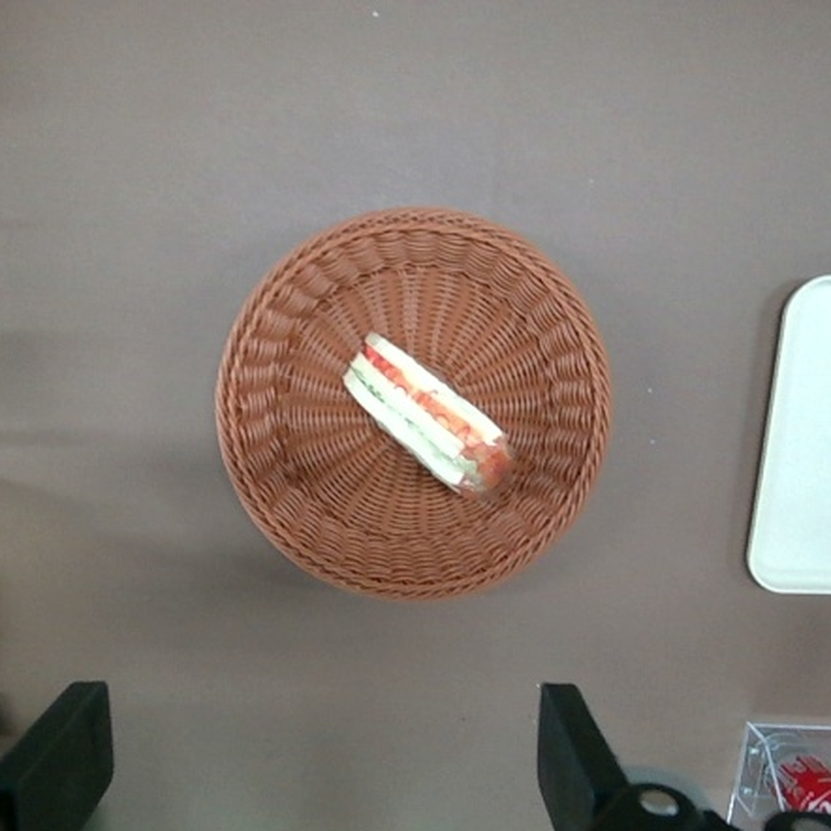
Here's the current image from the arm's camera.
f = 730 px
(1) If the sandwich at (427, 412) were slid right in the camera's view with the gripper held still, would the two get closer? Format: JSON
Solution: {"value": "no"}
(2) After a pan to centre the basket at (288, 395) that goes twice as far as needed, on which side of centre does the basket at (288, 395) end up, left or right? Format: JSON
Solution: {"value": "right"}
(3) Is the pixel column number of the basket at (288, 395) higher than that of the image's centre column? Format: JSON
Solution: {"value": "no"}
